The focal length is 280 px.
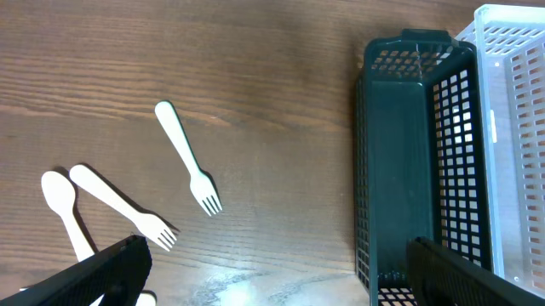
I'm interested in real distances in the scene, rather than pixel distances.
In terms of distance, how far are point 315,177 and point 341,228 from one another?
73 mm

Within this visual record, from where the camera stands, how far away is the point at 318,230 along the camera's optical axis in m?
0.352

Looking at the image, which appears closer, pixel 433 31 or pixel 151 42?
pixel 433 31

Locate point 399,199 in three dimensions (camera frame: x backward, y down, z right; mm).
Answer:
(-359, 60, 163)

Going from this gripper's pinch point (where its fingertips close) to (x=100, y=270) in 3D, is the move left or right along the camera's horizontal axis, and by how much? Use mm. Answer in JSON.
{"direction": "left", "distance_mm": 46}

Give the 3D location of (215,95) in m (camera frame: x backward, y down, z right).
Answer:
(-0.367, -0.077, -0.078)

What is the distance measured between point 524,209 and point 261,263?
1.149ft

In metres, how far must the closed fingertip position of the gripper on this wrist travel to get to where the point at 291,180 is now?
0.264

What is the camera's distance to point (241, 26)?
38.0 cm

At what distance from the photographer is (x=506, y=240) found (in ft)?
1.178

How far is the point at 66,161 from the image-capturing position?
34.8cm

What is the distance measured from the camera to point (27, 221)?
0.337 metres

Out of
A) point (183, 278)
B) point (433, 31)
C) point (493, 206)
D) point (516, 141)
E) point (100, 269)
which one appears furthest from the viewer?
point (516, 141)

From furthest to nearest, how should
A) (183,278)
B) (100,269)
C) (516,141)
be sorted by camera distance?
1. (516,141)
2. (183,278)
3. (100,269)

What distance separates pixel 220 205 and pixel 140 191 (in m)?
0.102

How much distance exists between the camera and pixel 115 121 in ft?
1.170

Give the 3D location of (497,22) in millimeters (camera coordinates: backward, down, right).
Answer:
(-315, -151, 257)

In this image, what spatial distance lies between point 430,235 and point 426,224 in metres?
0.015

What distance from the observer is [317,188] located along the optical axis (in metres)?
0.358

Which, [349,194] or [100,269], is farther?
[349,194]

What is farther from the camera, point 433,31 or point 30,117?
point 30,117

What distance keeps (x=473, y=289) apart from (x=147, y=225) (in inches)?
13.69

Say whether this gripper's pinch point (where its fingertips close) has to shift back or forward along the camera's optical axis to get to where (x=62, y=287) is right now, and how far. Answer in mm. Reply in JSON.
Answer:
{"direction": "back", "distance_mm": 33}

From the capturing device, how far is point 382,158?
1.195ft

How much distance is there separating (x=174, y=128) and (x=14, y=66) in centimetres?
22.8

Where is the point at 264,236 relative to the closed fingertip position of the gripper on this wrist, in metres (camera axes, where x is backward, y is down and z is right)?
(-0.253, 0.071, -0.012)

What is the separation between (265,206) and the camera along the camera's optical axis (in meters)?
0.353
